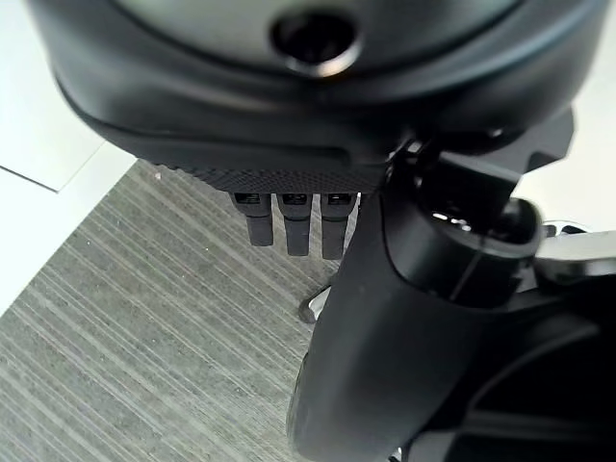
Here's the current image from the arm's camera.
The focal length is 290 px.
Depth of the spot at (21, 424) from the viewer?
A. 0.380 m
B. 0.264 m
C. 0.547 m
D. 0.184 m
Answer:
C. 0.547 m
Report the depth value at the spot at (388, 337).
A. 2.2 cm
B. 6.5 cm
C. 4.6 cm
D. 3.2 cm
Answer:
B. 6.5 cm
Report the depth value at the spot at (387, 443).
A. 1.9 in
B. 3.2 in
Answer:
B. 3.2 in
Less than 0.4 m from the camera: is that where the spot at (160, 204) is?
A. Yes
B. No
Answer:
B. No
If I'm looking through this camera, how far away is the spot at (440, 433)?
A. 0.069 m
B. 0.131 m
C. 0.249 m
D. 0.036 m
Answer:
A. 0.069 m
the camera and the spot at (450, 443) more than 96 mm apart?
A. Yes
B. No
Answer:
B. No
